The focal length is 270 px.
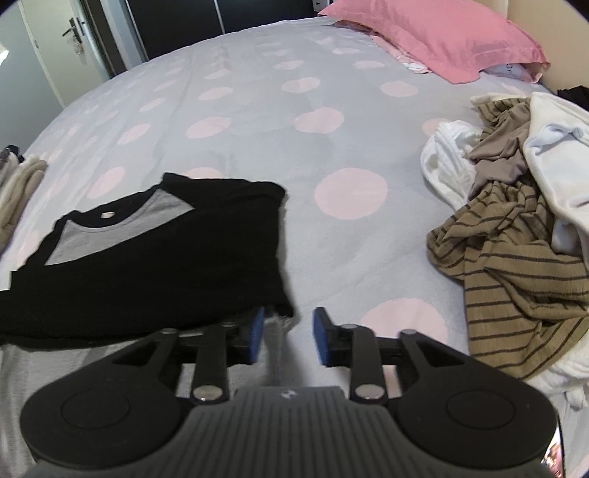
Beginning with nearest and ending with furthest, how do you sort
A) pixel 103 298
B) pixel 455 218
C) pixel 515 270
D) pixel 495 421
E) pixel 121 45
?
pixel 495 421
pixel 515 270
pixel 455 218
pixel 103 298
pixel 121 45

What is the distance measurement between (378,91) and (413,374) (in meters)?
0.458

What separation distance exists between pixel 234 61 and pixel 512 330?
80.9 cm

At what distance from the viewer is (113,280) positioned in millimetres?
225

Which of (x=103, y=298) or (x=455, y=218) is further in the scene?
(x=103, y=298)

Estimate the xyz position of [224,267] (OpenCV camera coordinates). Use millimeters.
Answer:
(-49, 15, 213)

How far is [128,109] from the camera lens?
55.7 cm

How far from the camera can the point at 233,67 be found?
584mm

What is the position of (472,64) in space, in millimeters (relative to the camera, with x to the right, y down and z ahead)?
(410, -408, 407)

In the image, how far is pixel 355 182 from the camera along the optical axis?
264 mm

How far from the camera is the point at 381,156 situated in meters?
0.285

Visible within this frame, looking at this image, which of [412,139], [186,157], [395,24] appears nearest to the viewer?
[412,139]

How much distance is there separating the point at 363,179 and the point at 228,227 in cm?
14.0

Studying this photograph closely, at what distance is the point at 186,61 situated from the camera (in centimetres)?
77.8

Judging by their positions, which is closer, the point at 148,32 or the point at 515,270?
the point at 515,270

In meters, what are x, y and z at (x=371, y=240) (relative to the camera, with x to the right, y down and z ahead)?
(0.069, -0.006, 0.221)

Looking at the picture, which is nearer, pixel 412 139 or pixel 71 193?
pixel 412 139

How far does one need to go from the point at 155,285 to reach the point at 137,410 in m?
0.187

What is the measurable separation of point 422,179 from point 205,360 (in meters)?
0.266

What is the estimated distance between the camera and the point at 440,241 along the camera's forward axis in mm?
189

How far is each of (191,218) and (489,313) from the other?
0.259 metres

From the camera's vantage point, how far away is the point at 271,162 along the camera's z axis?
0.304 meters

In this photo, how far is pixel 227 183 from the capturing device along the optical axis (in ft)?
0.895
